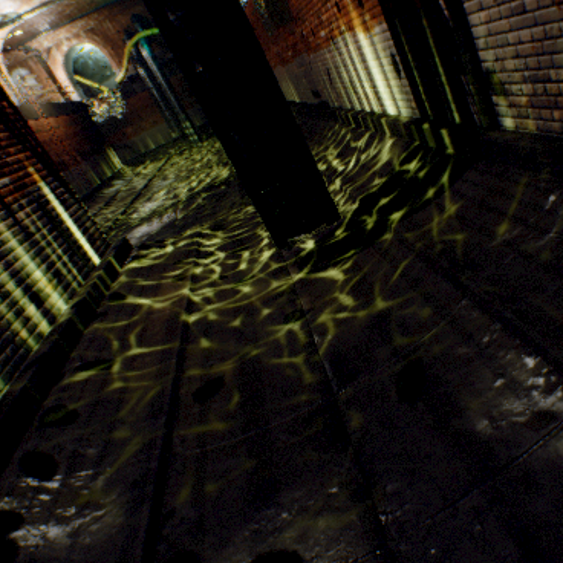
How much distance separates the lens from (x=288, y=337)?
4580 millimetres

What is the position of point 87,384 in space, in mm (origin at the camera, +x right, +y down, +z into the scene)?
(-1640, 881, 4553)

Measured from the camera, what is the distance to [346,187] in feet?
22.8

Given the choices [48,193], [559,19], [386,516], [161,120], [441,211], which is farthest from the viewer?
[161,120]

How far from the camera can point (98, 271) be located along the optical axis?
6.82m

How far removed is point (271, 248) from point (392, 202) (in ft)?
7.11

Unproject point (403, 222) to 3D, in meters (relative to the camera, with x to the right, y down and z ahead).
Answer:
(1.26, -0.61, 4.85)

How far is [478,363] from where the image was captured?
290cm

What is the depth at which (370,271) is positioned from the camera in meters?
4.74

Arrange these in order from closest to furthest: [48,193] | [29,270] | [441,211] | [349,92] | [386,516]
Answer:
[386,516]
[441,211]
[29,270]
[48,193]
[349,92]

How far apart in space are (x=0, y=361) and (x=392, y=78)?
541cm

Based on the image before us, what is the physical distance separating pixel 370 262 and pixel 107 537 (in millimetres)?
3138

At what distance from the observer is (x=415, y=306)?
3795 mm

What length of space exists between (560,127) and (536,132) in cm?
34

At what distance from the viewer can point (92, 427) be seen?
13.1ft

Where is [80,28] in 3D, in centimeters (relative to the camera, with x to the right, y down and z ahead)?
(-1336, -1723, 3435)

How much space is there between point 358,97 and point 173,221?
728 centimetres

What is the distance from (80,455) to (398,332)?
2436 mm

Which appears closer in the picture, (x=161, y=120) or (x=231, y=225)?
(x=231, y=225)

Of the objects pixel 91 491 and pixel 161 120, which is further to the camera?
pixel 161 120

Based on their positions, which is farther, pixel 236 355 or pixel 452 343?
pixel 236 355

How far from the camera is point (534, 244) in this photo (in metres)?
3.16

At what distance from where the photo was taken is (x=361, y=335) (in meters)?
3.98
